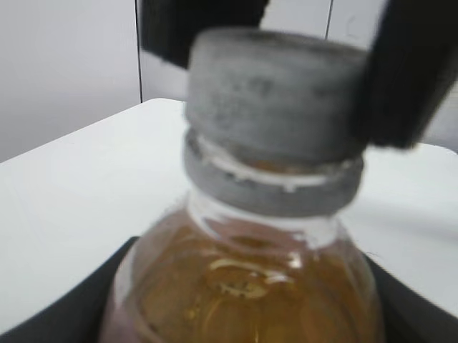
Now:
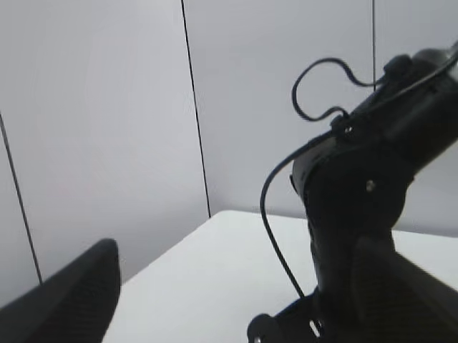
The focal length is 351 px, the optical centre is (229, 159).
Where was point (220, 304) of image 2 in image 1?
[142, 179]
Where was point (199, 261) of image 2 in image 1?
[122, 141]
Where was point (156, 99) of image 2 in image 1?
out of view
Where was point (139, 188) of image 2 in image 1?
[53, 58]
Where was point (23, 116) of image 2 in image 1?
out of view
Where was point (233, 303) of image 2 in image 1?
[157, 179]
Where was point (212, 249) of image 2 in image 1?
[139, 132]
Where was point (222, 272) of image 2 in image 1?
[148, 153]
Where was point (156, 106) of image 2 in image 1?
out of view
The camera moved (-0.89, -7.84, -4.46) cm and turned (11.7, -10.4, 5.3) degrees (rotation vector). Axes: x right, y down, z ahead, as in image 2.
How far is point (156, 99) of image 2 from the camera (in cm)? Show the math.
In image 1: out of view, so can't triangulate
Estimated depth: about 74.0 cm
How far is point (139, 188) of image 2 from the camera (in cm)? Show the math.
In image 1: (53, 58)
Lens distortion: small
Corrected for the turn = (53, 58) rotated by (-11.7, 10.4, -5.3) degrees = (127, 149)
Shift in y = 149 - 188 = -39 px
Pixels from centre = 149 - 159 = -10 px
Depth = (focal length * move down - pixels from centre * move ahead) / shift = (351 * (-7.84) - (-10) * (-4.46)) / (-39) = (-2751.84 - 44.6) / (-39) = -2796.44 / (-39) = 71.7 cm
